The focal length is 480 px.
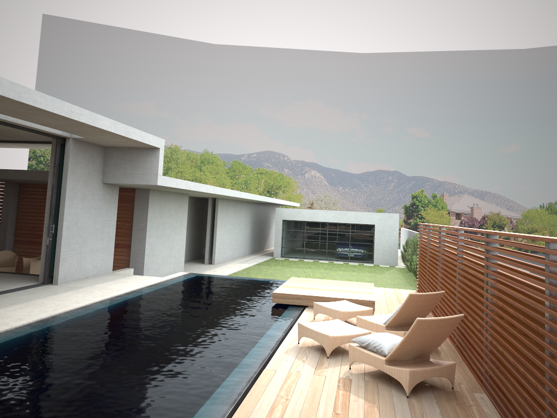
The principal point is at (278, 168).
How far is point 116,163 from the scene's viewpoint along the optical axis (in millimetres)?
12131

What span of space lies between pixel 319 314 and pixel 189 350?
322cm

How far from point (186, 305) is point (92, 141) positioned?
184 inches

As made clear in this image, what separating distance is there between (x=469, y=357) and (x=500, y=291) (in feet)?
5.59

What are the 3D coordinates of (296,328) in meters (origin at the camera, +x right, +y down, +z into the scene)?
(0.28, 2.55, 7.66)

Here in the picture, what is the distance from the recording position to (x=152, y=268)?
1516 cm

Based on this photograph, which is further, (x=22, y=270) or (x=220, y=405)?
(x=22, y=270)

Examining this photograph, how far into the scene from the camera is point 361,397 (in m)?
4.87

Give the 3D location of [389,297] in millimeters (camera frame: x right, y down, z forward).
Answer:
(2575, 2980, 11128)

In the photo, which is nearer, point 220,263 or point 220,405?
point 220,405

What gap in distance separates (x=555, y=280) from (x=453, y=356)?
3.67 meters

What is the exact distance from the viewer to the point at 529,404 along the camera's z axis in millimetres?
3921

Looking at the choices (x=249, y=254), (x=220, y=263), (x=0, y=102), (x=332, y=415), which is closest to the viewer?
(x=332, y=415)

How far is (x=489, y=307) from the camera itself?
527 cm

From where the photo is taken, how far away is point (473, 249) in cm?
622

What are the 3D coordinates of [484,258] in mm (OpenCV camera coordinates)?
(2472, 1082, 5771)

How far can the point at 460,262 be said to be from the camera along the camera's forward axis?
715cm

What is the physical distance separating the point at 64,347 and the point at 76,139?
608cm

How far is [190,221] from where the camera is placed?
22366mm

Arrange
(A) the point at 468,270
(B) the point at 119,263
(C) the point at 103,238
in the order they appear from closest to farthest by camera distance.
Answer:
(A) the point at 468,270 < (C) the point at 103,238 < (B) the point at 119,263

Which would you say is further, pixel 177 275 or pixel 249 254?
pixel 249 254

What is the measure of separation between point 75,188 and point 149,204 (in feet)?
12.9

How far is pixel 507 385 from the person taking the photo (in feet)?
14.4
